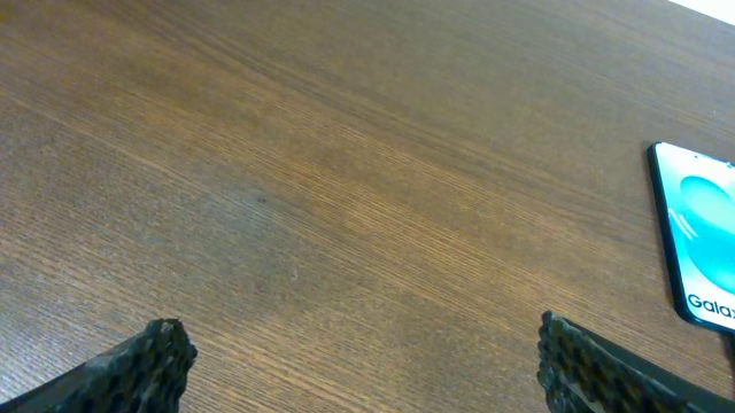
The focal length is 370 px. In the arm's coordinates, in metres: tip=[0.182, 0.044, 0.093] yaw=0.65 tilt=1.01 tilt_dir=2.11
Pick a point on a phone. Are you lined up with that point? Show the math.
Phone: pixel (693, 178)
Going straight down, the gripper lands at: (329, 383)
Offset right in the image: about 0.277 m
Offset up in the image: about 0.153 m
Image right, in the arm's axes = (cos(yaw), sin(yaw)) = (cos(0.65), sin(0.65)) = (0.796, 0.605)
Image up, in the arm's axes = (-sin(yaw), cos(yaw)) = (-0.605, 0.796)
Move = offset right * image right + offset up * image up = 0.277 * (0.796, 0.605) + 0.153 * (-0.605, 0.796) = (0.128, 0.289) m
New position = tip + move = (0.182, 0.044) + (0.128, 0.289) = (0.310, 0.333) m
Length of the move = sqrt(0.128^2 + 0.289^2) = 0.316 m
Lined up (within 0.02 m)? 0.316 >= 0.02, so no
